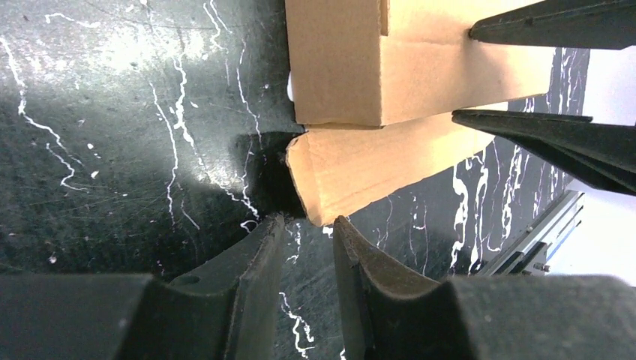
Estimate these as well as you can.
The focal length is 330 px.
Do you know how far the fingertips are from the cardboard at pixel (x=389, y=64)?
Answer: 0.076 m
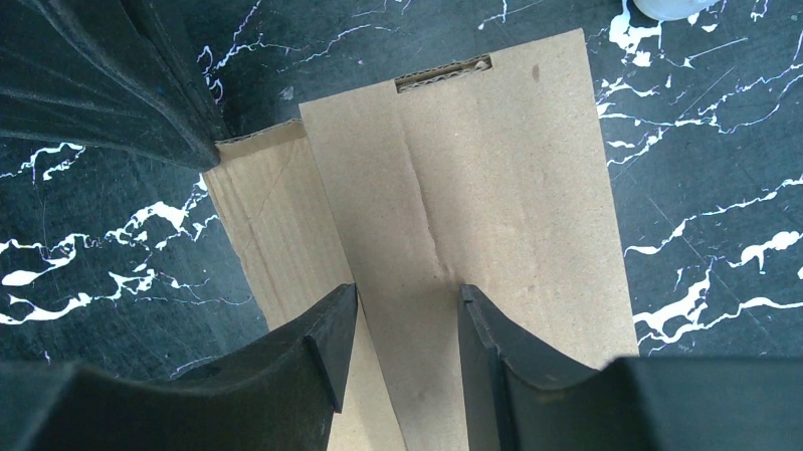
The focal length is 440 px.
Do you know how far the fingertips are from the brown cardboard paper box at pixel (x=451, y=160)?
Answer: 0.048 m
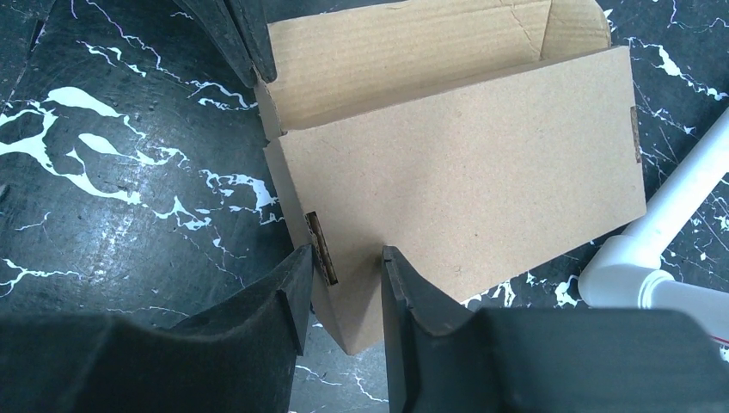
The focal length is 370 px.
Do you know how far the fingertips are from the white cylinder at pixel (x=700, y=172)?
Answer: 0.267 m
